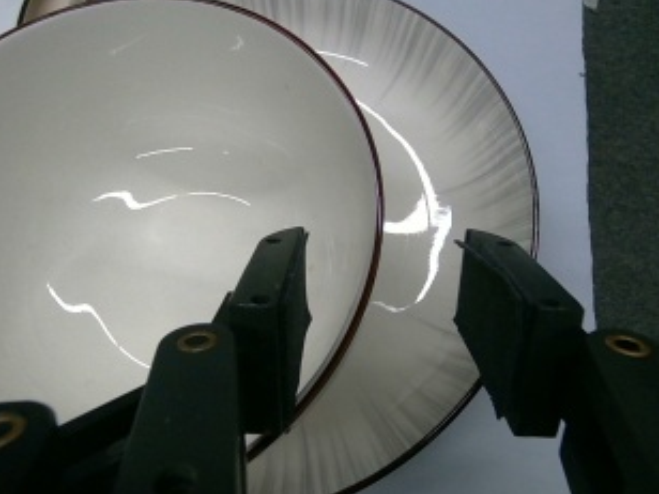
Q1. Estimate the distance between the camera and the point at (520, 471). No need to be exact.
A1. about 0.14 metres

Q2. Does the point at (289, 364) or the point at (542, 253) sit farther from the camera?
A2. the point at (542, 253)

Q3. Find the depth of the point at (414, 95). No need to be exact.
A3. about 0.17 metres

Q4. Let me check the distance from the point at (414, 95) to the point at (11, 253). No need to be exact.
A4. about 0.14 metres

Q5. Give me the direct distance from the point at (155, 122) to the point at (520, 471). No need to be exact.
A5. about 0.16 metres

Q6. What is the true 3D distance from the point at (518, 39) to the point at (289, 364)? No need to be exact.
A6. about 0.18 metres

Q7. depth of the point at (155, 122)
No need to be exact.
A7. about 0.14 metres

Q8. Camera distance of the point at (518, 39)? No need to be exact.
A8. about 0.20 metres

